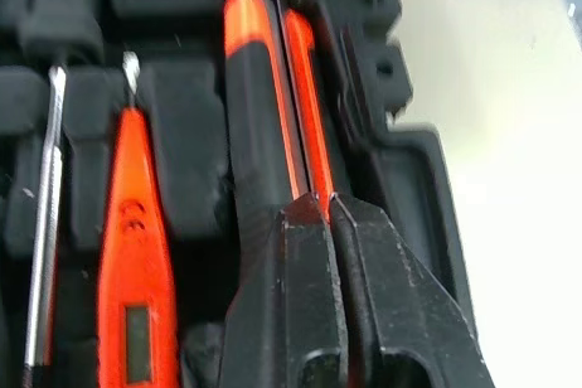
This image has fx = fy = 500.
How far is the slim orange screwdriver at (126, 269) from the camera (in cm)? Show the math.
Actual size ≈ 1.5 cm
Opposite edges: (102, 269), (171, 269)
Size in the image = 171 - 102 = 69 px
Depth = focal length * actual size / size in the image = 500 * 1.5 / 69 = 10.9 cm
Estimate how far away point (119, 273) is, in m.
0.112
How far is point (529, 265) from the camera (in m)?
0.146
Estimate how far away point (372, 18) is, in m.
0.145
